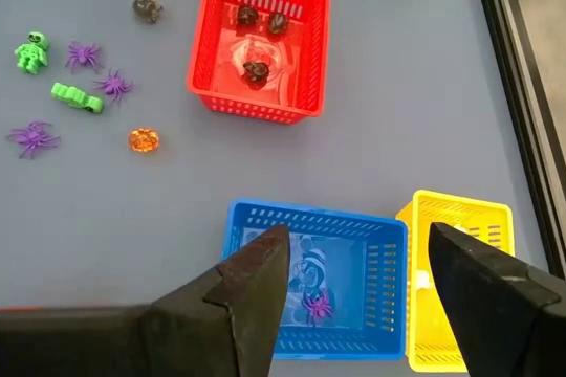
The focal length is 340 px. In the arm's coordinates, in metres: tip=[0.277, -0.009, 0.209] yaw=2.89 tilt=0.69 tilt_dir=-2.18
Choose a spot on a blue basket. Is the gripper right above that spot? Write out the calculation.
Blue basket: pixel (343, 317)
Where the gripper would land: (271, 271)
Error right in the image ~ 0.069 m
Error up in the image ~ -0.042 m
Image right, in the arm's axes = (cos(yaw), sin(yaw)) = (cos(2.89), sin(2.89)) = (-0.969, 0.249)
Image up, in the arm's axes = (-sin(yaw), cos(yaw)) = (-0.249, -0.969)
Move = error right * image right + error up * image up = 0.069 * (-0.969, 0.249) + (-0.042) * (-0.249, -0.969) = (-0.056, 0.058) m
New position = tip + move = (0.277, -0.009) + (-0.056, 0.058) = (0.221, 0.049) m
Length of the move = sqrt((-0.056)**2 + 0.058**2) = 0.081 m
Lined up (within 0.02 m)? 0.081 >= 0.02, so no
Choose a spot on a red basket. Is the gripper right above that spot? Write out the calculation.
Red basket: pixel (229, 45)
Where the gripper would land: (271, 271)
Error right in the image ~ -0.055 m
Error up in the image ~ 0.220 m
Image right, in the arm's axes = (cos(yaw), sin(yaw)) = (cos(2.89), sin(2.89)) = (-0.969, 0.249)
Image up, in the arm's axes = (-sin(yaw), cos(yaw)) = (-0.249, -0.969)
Move = error right * image right + error up * image up = -0.055 * (-0.969, 0.249) + 0.220 * (-0.249, -0.969) = (-0.001, -0.227) m
New position = tip + move = (0.277, -0.009) + (-0.001, -0.227) = (0.276, -0.236) m
Length of the move = sqrt((-0.001)**2 + (-0.227)**2) = 0.227 m
Lined up (within 0.02 m)? 0.227 >= 0.02, so no
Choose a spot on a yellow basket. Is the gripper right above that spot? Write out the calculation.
Yellow basket: pixel (482, 218)
Where the gripper would land: (271, 271)
Error right in the image ~ 0.215 m
Error up in the image ~ 0.054 m
Image right, in the arm's axes = (cos(yaw), sin(yaw)) = (cos(2.89), sin(2.89)) = (-0.969, 0.249)
Image up, in the arm's axes = (-sin(yaw), cos(yaw)) = (-0.249, -0.969)
Move = error right * image right + error up * image up = 0.215 * (-0.969, 0.249) + 0.054 * (-0.249, -0.969) = (-0.222, 0.001) m
New position = tip + move = (0.277, -0.009) + (-0.222, 0.001) = (0.055, -0.008) m
Length of the move = sqrt((-0.222)**2 + 0.001**2) = 0.222 m
Lined up (within 0.02 m)? 0.222 >= 0.02, so no
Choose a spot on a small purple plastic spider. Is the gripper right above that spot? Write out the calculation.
Small purple plastic spider: pixel (30, 136)
Where the gripper would land: (271, 271)
Error right in the image ~ -0.201 m
Error up in the image ~ 0.102 m
Image right, in the arm's axes = (cos(yaw), sin(yaw)) = (cos(2.89), sin(2.89)) = (-0.969, 0.249)
Image up, in the arm's axes = (-sin(yaw), cos(yaw)) = (-0.249, -0.969)
Move = error right * image right + error up * image up = -0.201 * (-0.969, 0.249) + 0.102 * (-0.249, -0.969) = (0.169, -0.149) m
New position = tip + move = (0.277, -0.009) + (0.169, -0.149) = (0.446, -0.158) m
Length of the move = sqrt(0.169**2 + (-0.149)**2) = 0.225 m
Lined up (within 0.02 m)? 0.225 >= 0.02, so no
